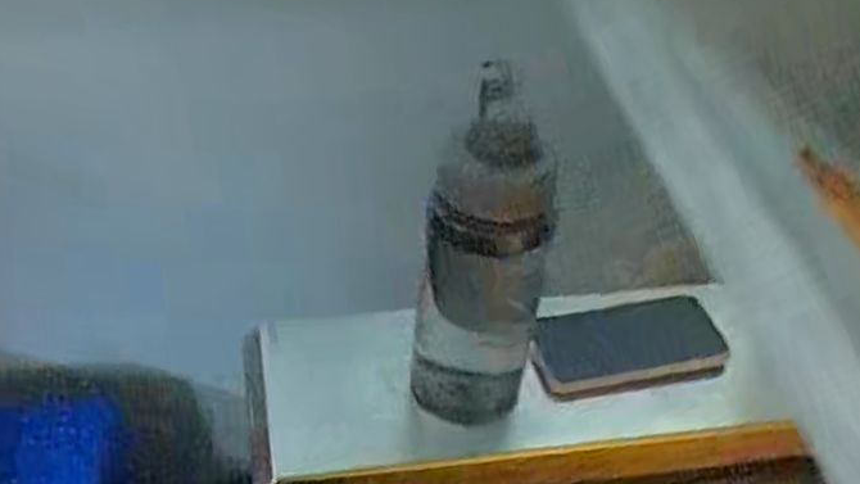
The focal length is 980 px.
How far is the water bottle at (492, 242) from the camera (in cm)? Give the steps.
Edge pixels: (505, 60), (431, 413)
Actual size ≈ 25.7 cm
Apparent size = √((505 − 431)² + (413 − 60)²) = 361 px
Distance from the camera = focal length × actual size ÷ apparent size = 980 × 25.7 ÷ 361 = 69.8 cm
